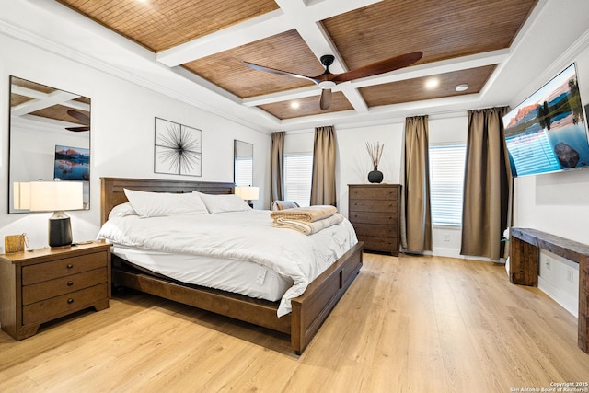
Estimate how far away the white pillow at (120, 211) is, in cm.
292.7
